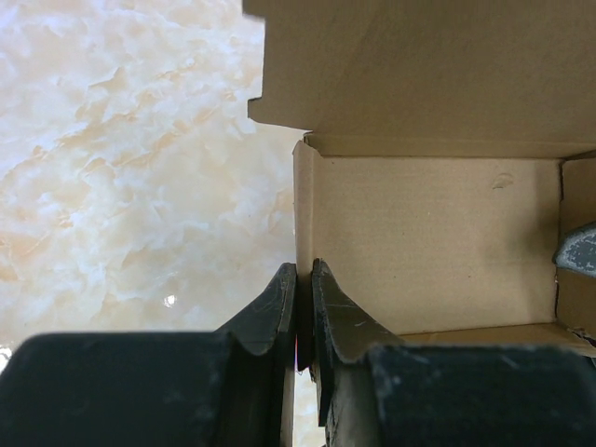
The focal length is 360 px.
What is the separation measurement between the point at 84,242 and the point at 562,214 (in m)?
0.28

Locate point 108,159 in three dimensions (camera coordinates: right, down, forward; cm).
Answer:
(-13.6, -4.5, 25.3)

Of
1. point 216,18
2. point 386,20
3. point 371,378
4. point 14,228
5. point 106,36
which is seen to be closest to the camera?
point 371,378

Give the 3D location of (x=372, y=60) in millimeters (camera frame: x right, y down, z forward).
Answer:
(16, -37, 82)

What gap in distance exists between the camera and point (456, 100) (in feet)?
0.34

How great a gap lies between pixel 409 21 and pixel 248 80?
0.25 m

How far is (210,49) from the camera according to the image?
289 millimetres

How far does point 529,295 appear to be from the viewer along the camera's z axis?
164mm

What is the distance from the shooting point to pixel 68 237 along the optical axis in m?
0.24

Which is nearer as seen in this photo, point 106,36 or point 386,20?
point 386,20

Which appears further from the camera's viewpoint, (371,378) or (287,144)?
(287,144)

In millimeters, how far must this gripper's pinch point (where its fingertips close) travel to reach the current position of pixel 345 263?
18

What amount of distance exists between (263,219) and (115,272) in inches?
4.25

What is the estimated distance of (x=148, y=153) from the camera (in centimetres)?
26.2

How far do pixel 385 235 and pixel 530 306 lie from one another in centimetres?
7.7

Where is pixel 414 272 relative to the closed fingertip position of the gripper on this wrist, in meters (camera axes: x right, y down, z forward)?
(0.047, 0.002, 0.008)

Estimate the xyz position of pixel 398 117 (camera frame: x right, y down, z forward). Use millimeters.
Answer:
(30, -33, 114)

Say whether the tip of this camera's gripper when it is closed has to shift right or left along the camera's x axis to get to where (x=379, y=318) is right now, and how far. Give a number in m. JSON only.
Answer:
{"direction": "right", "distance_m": 0.032}

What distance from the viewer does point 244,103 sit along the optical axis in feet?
0.95

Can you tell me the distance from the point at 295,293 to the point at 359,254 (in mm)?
51

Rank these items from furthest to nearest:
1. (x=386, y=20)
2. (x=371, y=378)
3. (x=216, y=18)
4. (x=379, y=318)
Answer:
1. (x=216, y=18)
2. (x=379, y=318)
3. (x=386, y=20)
4. (x=371, y=378)

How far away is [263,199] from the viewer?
282 millimetres

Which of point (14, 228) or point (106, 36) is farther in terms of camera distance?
point (106, 36)

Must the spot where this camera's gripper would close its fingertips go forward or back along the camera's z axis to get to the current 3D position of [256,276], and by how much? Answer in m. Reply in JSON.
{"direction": "forward", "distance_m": 0.121}

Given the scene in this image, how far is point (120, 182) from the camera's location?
0.25m

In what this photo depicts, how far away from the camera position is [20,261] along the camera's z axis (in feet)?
0.75

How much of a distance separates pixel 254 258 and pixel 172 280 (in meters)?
0.06
